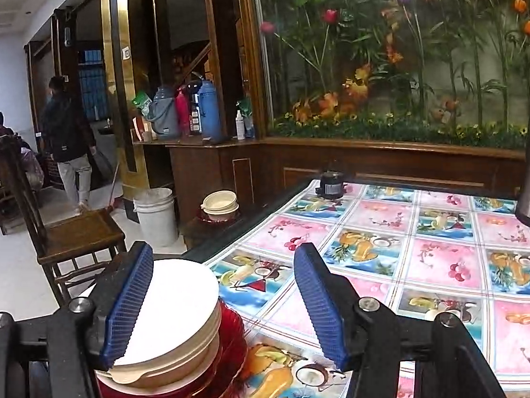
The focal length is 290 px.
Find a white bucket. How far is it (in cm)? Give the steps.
Position in the image: (157, 215)
Opposite edges: (152, 189), (159, 247)
Size in the image = √((159 - 152)² + (247 - 189)²) = 58 px
Actual size ≈ 43.3 cm
Distance = focal length · actual size / size in the image = 290 · 43.3 / 58 = 216.5 cm
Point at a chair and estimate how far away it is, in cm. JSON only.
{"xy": [71, 224], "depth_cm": 135.6}
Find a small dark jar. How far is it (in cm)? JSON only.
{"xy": [331, 184], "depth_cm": 66.7}
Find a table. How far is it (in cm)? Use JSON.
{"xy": [453, 272], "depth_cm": 32.1}
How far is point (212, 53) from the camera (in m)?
1.695
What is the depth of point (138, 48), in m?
2.123
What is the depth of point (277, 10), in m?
1.466
